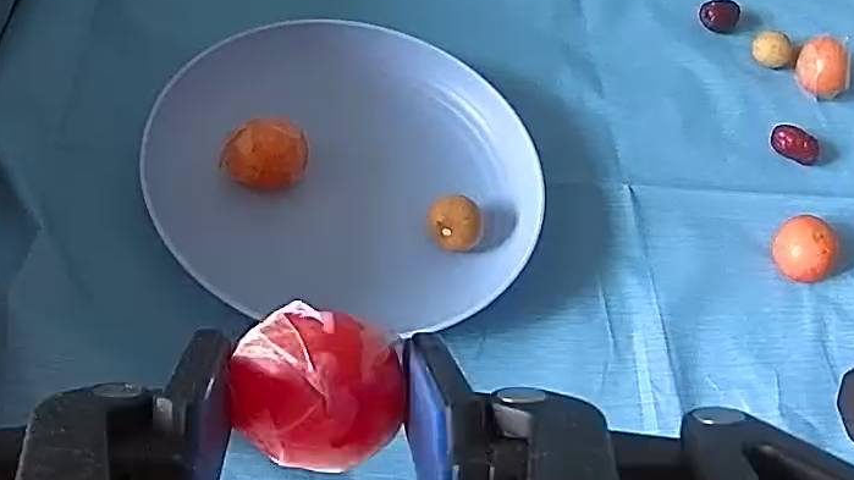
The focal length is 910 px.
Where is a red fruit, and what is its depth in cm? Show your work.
Position in the image: (318, 389)
Edge pixels: (294, 467), (337, 314)
Span in pixels = sqrt((337 - 294)**2 + (467 - 314)**2) = 159 px
Real span ~ 2.4 cm
Depth = focal length * real span / span in pixels = 910 * 2.4 / 159 = 13.7 cm
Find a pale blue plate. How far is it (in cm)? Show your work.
Position in the image: (398, 125)
Edge pixels: (140, 150), (543, 198)
Span in pixels = sqrt((543 - 140)**2 + (198 - 150)**2) = 406 px
Real span ~ 19.8 cm
Depth = focal length * real span / span in pixels = 910 * 19.8 / 406 = 44.4 cm
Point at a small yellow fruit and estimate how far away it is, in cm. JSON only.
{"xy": [453, 219], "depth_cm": 42.8}
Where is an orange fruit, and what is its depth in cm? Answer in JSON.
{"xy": [806, 241], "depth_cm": 43.9}
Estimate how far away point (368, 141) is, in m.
0.473
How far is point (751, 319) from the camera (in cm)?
43.1
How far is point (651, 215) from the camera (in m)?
0.472
